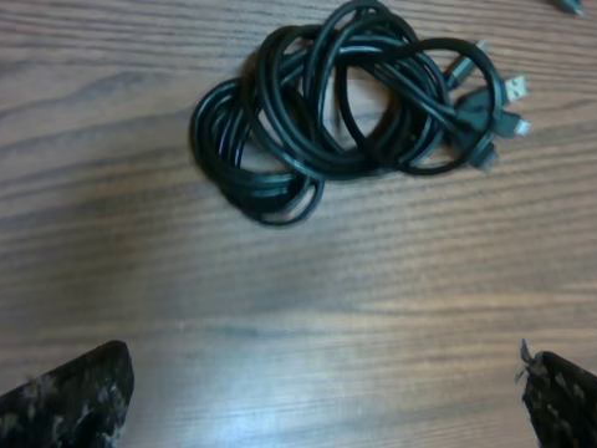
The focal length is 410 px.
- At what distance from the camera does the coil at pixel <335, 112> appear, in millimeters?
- approximately 208 mm
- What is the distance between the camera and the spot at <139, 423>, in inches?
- approximately 8.6 in
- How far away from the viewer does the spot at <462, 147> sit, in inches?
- approximately 8.0 in
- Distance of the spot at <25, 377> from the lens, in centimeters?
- approximately 20.4 cm
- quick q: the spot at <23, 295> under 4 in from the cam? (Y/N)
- N
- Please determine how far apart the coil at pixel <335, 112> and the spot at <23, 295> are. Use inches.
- approximately 6.8 in
